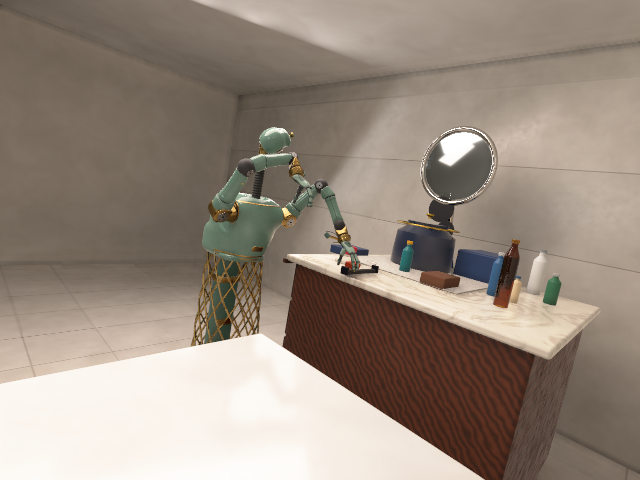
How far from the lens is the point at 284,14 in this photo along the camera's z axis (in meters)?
2.668

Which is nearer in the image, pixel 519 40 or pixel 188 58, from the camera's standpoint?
pixel 519 40

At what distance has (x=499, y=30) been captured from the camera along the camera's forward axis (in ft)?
7.797

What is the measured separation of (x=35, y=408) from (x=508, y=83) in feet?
10.731

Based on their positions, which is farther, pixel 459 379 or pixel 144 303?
pixel 144 303

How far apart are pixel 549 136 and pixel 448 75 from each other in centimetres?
102.5

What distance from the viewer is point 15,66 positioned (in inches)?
141.86

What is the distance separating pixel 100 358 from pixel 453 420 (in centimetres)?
225.5

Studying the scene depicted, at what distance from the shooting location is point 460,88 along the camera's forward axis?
118.44 inches

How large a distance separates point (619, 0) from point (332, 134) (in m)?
2.579

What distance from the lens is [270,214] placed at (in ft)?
5.214

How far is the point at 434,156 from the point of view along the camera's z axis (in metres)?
2.503

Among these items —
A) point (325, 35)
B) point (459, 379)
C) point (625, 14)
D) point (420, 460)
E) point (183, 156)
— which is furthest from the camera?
point (183, 156)

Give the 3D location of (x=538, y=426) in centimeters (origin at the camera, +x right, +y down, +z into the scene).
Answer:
(95.2, 81.3, 154.2)

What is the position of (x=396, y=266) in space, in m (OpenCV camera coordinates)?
(0.452, 0.157, 2.090)

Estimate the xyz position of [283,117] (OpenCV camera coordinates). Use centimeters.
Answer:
(-47.8, -160.3, 462.9)

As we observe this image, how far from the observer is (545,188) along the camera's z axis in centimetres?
255.2

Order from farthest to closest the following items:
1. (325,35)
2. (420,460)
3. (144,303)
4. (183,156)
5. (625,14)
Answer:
(183,156)
(144,303)
(325,35)
(625,14)
(420,460)

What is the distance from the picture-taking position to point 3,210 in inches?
148.28

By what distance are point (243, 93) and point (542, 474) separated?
5.318 meters

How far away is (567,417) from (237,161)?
188.77 inches

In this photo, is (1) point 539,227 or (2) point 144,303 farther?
(2) point 144,303

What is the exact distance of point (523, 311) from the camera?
5.048 feet
